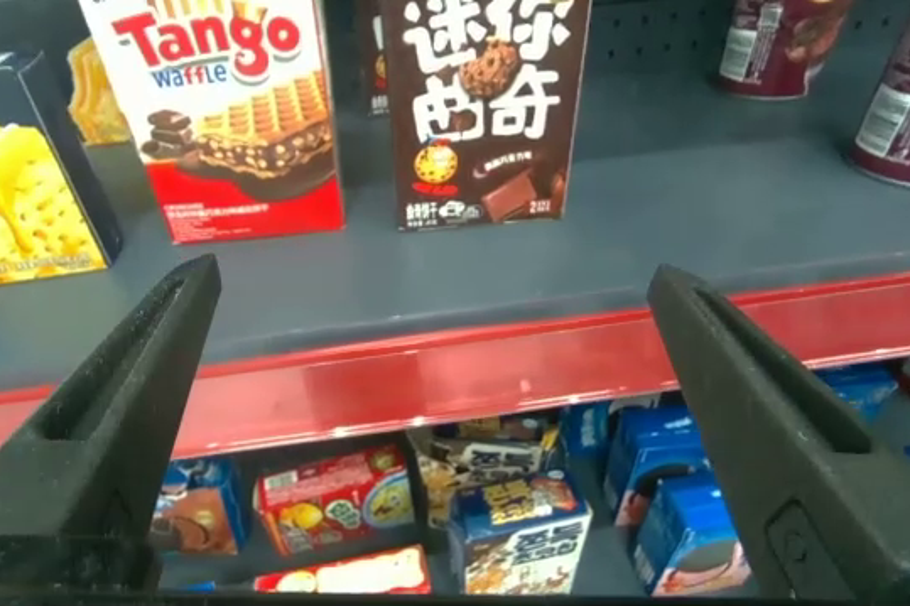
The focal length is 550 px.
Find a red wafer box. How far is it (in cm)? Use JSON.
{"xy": [335, 498], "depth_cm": 56.9}
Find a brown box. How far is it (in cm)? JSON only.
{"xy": [485, 56], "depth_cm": 24.8}
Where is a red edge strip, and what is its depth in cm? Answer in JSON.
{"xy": [441, 377], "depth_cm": 24.7}
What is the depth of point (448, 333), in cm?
24.5
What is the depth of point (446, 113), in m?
0.27
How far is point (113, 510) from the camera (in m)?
0.08
